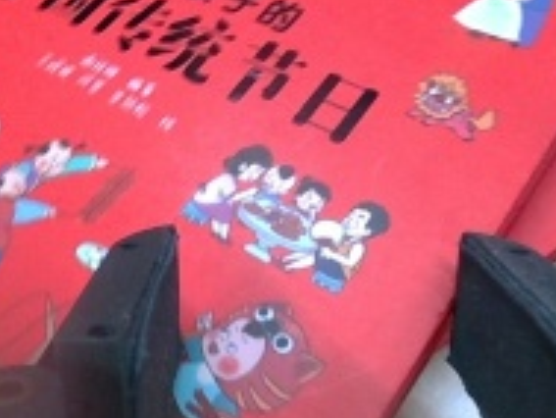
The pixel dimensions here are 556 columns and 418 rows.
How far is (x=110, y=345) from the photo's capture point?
0.063m

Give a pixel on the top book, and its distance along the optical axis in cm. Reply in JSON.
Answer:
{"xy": [83, 80], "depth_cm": 14.0}

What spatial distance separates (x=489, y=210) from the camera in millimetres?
101

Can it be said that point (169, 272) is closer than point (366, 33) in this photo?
Yes

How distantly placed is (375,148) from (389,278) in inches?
1.00

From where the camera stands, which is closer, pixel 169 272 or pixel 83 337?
pixel 83 337

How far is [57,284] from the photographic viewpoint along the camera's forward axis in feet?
0.337

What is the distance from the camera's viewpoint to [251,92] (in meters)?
0.127

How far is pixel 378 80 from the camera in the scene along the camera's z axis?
0.123 m

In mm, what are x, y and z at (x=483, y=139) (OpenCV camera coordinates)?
(34, -11, 108)

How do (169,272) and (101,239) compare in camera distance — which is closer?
(169,272)

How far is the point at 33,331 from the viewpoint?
0.323 ft

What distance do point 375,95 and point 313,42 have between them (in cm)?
2.2

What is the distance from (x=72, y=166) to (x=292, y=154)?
0.042m

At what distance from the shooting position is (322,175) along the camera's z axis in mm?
109

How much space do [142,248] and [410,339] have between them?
0.131 feet

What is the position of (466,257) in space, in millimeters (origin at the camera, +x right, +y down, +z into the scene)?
(26, 7, 89)

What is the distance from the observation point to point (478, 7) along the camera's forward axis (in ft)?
0.435
